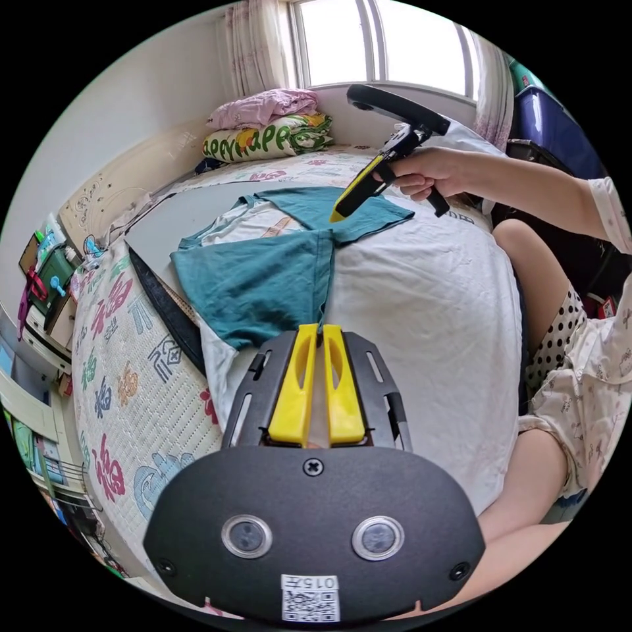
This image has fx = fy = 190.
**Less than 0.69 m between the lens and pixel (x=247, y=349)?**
yes

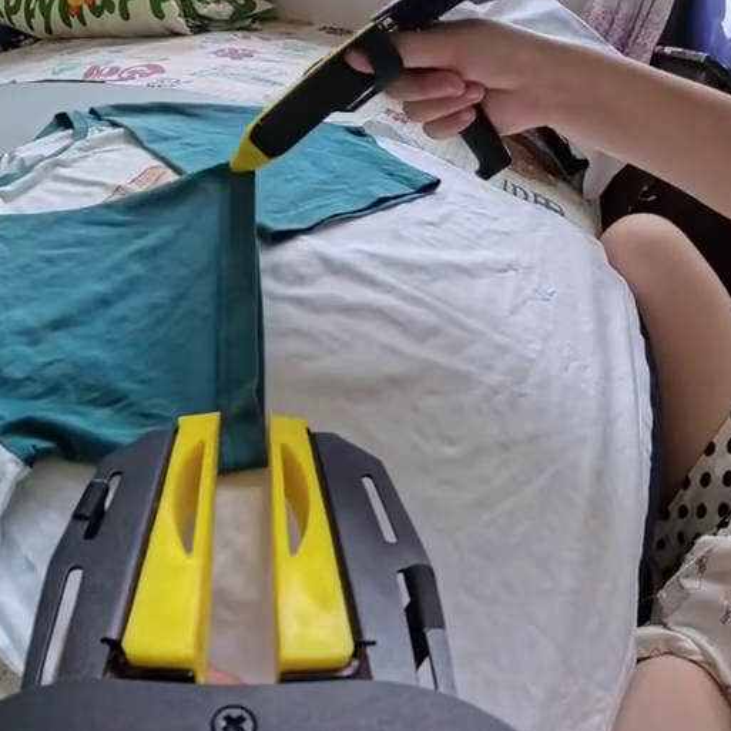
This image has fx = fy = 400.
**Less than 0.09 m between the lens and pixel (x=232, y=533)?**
no

